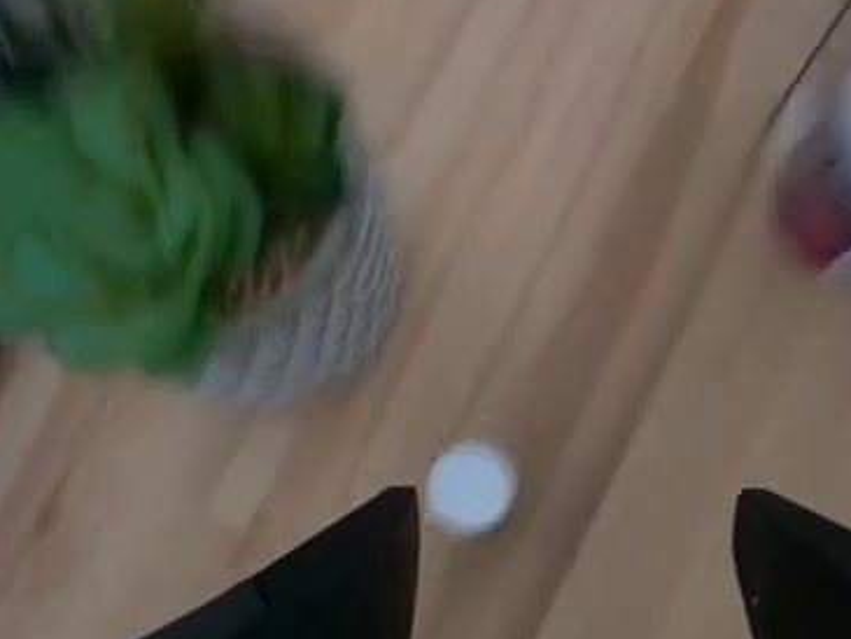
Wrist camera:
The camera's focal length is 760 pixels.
Tell me if the small white bottle seen at x=469, y=486 is further right than the fingers.
No
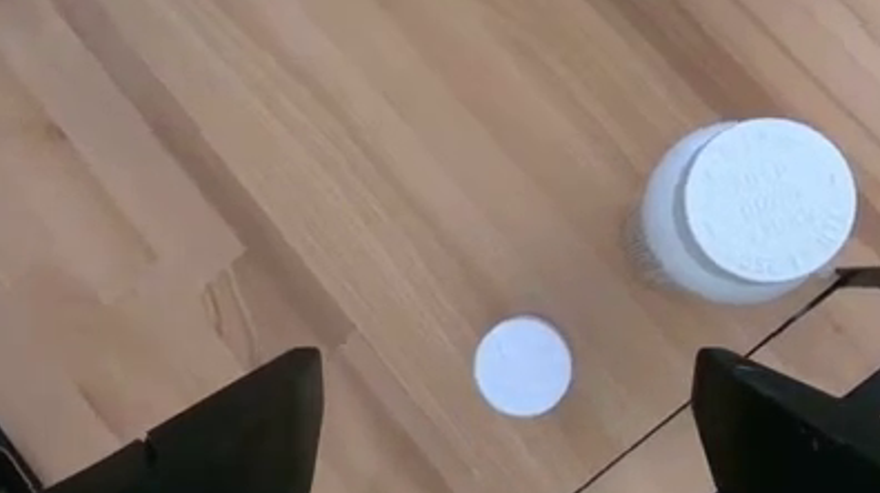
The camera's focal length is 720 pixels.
Tell me if the large white bottle seen at x=747, y=209 is further right than the fingers.
Yes
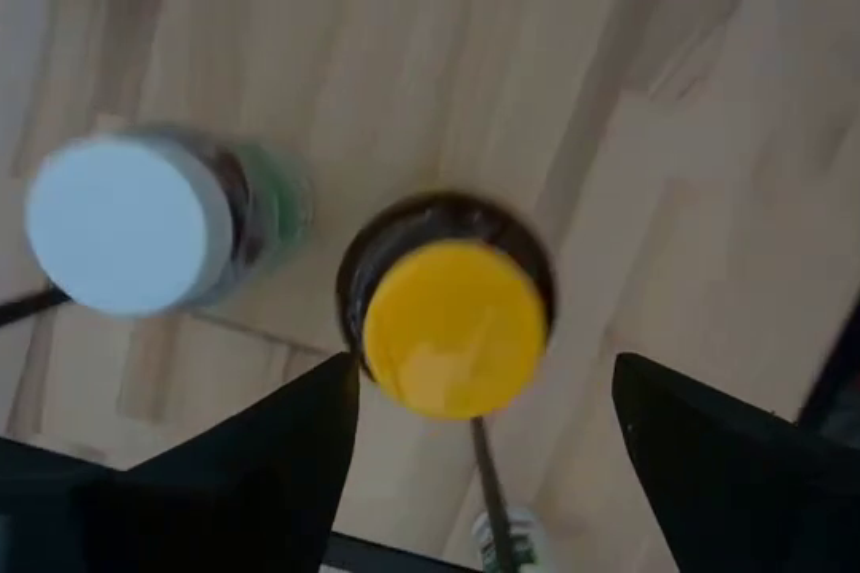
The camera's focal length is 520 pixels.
Tell me if the white-capped bottle seen at x=128, y=223 is further right than the fingers.
No
